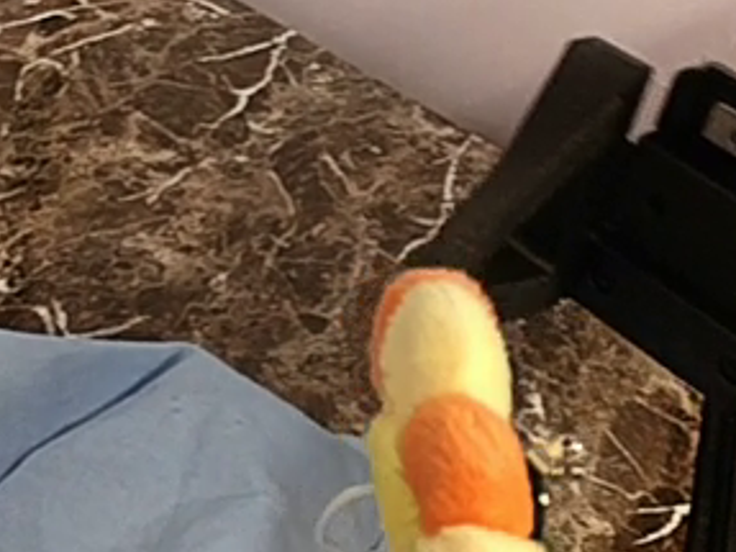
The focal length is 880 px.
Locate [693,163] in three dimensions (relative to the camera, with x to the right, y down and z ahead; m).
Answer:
(0.076, -0.027, 0.196)

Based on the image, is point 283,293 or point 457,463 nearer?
point 457,463

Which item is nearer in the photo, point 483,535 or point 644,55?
point 483,535

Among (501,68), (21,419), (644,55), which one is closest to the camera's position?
(21,419)

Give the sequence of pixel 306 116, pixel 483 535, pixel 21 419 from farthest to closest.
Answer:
pixel 306 116, pixel 21 419, pixel 483 535

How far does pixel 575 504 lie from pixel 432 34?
1.487 ft

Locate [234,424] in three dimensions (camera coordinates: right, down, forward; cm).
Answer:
(-4.4, 4.8, 28.2)

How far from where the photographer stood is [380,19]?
766mm

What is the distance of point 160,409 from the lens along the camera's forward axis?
0.288m

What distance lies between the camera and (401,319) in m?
0.084

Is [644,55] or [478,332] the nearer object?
[478,332]

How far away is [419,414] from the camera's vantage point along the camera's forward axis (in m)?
0.077

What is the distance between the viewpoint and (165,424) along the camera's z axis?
0.927ft

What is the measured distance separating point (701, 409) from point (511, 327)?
144mm

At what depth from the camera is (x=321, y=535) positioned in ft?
0.854

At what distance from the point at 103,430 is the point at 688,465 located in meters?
0.366

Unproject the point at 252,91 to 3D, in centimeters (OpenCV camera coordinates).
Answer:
(-8.4, -13.3, 62.7)

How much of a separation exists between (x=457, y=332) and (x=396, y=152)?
565 mm

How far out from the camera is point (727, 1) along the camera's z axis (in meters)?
0.634

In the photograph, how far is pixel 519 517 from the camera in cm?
7.2

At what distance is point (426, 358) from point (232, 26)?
2.137 feet

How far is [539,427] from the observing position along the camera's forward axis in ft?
1.588

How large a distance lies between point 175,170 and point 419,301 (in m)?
0.466
